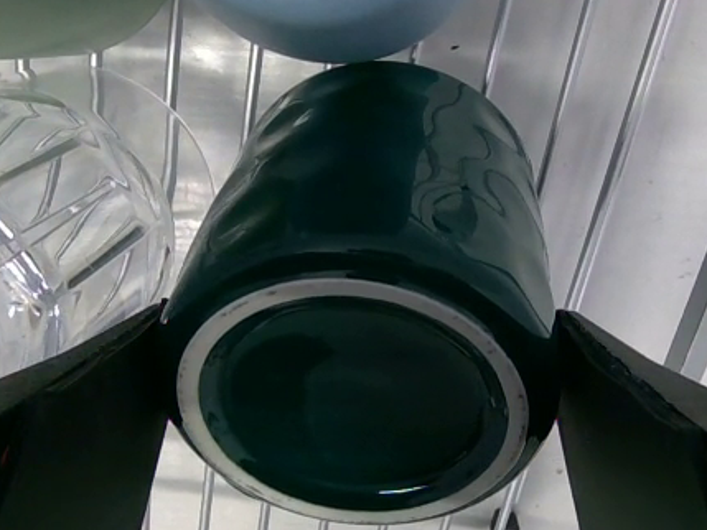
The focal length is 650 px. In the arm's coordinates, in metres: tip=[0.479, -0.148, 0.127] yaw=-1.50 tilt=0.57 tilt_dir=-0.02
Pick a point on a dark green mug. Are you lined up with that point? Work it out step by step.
Dark green mug: pixel (358, 315)
Where the gripper would land: (365, 321)
Gap right in the image ≈ -0.002 m
Gap up in the image ≈ 0.018 m
Image right, in the arm's axes = (cos(yaw), sin(yaw)) = (cos(-1.50), sin(-1.50)) = (0.071, -0.997)
Image up, in the arm's axes = (-sin(yaw), cos(yaw)) = (0.997, 0.071)
Move = gap right × image right + gap up × image up = -0.002 × (0.071, -0.997) + 0.018 × (0.997, 0.071) = (0.018, 0.003) m
Goal = tip + move = (0.479, -0.148) + (0.018, 0.003) = (0.497, -0.145) m
Length of the move = √(0.018² + 0.003²) = 0.018 m
Lined up (within 0.02 m)? 0.018 < 0.02, so yes
